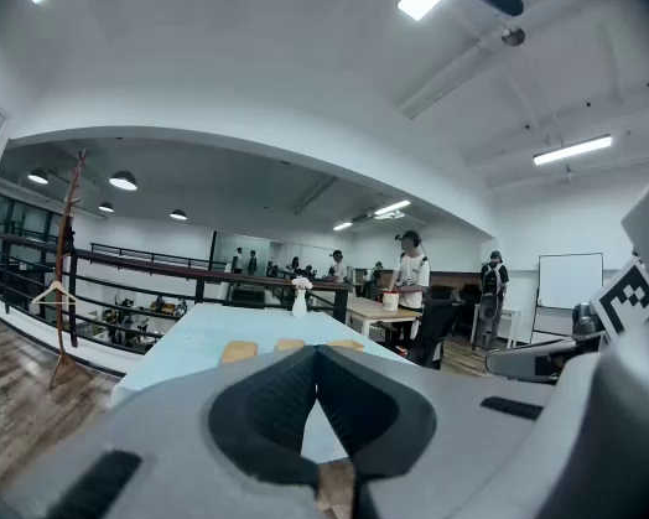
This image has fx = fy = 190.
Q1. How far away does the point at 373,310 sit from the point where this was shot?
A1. 1.96 m.

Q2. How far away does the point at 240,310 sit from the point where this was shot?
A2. 1.22 m.

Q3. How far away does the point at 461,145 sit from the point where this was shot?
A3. 2.61 m.

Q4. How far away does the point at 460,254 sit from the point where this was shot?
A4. 4.06 m.

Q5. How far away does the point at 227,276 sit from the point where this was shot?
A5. 1.35 m.

